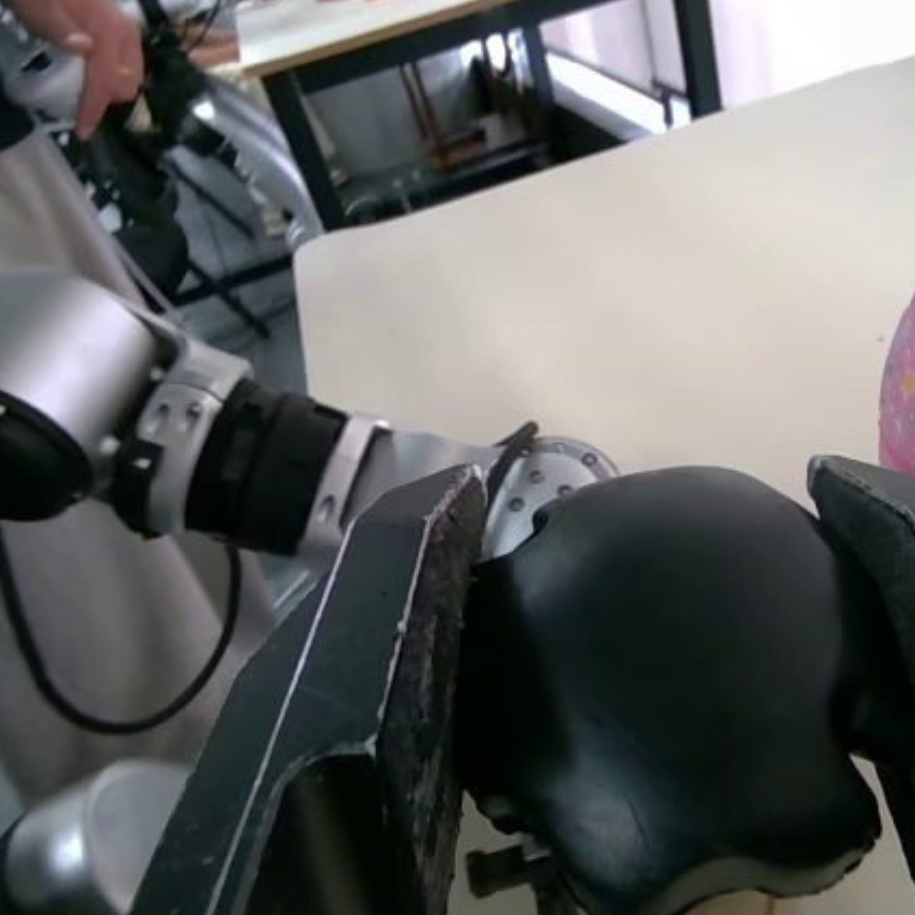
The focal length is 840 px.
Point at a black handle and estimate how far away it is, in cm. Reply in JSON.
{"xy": [657, 713], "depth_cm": 7.1}
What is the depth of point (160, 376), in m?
0.296
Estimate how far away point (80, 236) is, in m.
0.794
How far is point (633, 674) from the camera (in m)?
0.072
